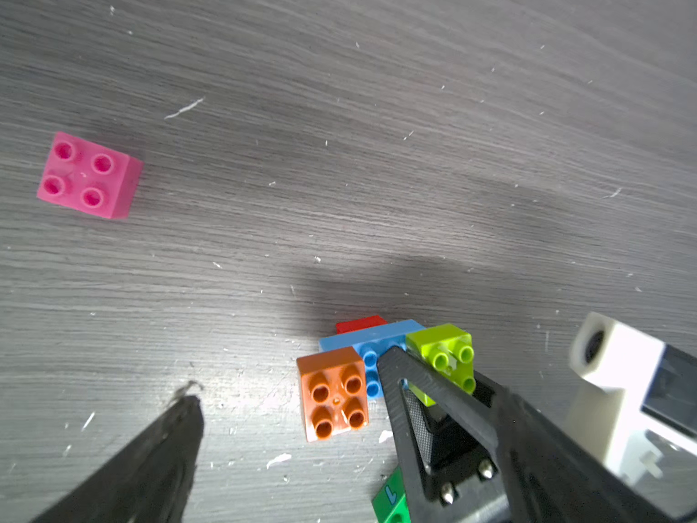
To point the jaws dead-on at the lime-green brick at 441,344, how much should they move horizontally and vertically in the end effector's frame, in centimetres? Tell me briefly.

Move the gripper 5.2 centimeters right and 3.4 centimeters down.

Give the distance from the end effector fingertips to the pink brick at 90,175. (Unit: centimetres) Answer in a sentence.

The gap between the jaw tips and the pink brick at 90,175 is about 16.0 centimeters.

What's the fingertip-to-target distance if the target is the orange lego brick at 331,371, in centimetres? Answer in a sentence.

The distance separating the orange lego brick at 331,371 from the fingertips is 6.1 centimeters.

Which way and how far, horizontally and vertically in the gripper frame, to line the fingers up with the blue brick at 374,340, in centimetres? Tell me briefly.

Go 1.7 centimeters right and 3.9 centimeters down.

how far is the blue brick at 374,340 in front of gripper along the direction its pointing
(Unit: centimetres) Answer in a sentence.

The remaining forward travel before the fingers are even with the blue brick at 374,340 is 7.0 centimeters.

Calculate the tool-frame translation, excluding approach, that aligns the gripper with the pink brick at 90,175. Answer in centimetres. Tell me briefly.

Shift 12.6 centimeters left and 4.6 centimeters up.

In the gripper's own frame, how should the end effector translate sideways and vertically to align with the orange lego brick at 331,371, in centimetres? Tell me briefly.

The gripper should go 0.6 centimeters left and 3.7 centimeters down.

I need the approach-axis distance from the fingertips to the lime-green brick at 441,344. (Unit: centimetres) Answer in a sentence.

Moving straight along its axis, the tool tip reaches the level of the lime-green brick at 441,344 after 6.2 centimeters.

